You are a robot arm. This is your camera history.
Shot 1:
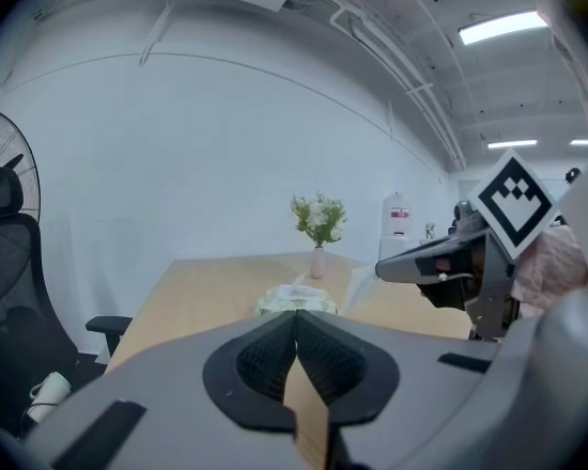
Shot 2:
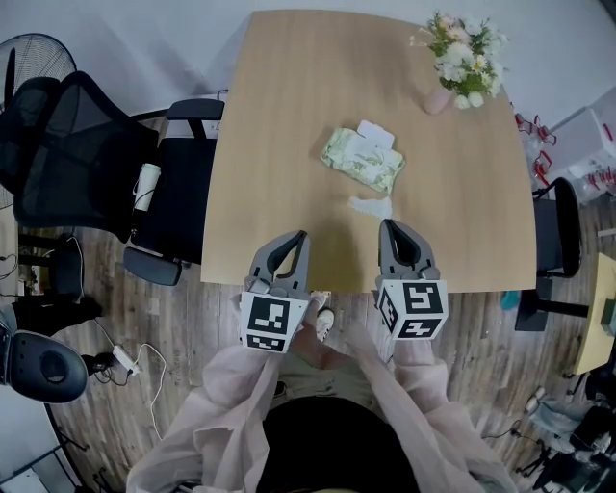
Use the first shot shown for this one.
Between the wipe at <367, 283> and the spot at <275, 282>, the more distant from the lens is the spot at <275, 282>.
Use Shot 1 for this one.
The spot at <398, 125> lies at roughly 182.5 cm from the camera.
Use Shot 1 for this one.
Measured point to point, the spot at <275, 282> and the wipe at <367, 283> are 43.4 cm apart.
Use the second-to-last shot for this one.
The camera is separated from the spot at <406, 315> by 33.2 cm.
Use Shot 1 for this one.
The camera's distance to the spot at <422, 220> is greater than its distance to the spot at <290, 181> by 127.2 cm.
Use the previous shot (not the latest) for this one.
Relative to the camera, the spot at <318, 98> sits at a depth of 113.3 cm.
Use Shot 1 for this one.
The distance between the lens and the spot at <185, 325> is 28.3 cm.
